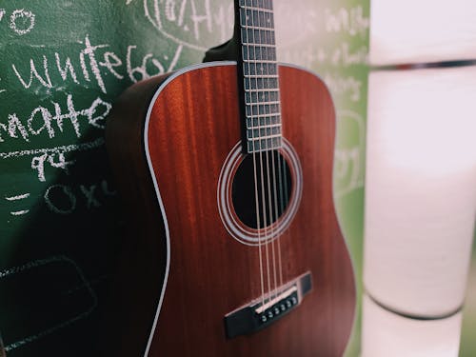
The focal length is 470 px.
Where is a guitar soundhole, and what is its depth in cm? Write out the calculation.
Location: (265, 188)
Edge pixels: (251, 228), (271, 151)
Size in pixels = √((271 − 251)² + (228 − 151)²) = 80 px
True size ≈ 10.1 cm
Distance = focal length × true size ÷ size in pixels = 470 × 10.1 ÷ 80 = 59.3 cm
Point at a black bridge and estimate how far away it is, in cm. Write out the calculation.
Location: (267, 307)
Edge pixels: (227, 332), (311, 282)
Size in pixels = √((311 − 227)² + (332 − 282)²) = 98 px
True size ≈ 12.7 cm
Distance = focal length × true size ÷ size in pixels = 470 × 12.7 ÷ 98 = 60.9 cm
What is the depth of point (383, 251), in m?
0.796
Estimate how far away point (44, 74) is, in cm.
57.7
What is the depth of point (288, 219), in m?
0.635
